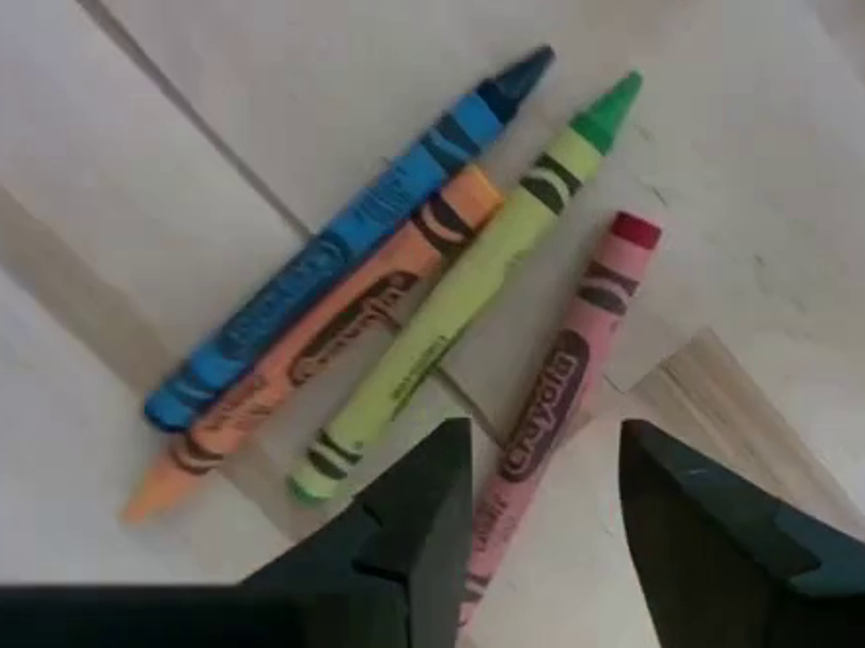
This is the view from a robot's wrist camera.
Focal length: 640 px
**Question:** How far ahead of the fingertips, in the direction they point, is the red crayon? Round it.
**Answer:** 1 centimeter.

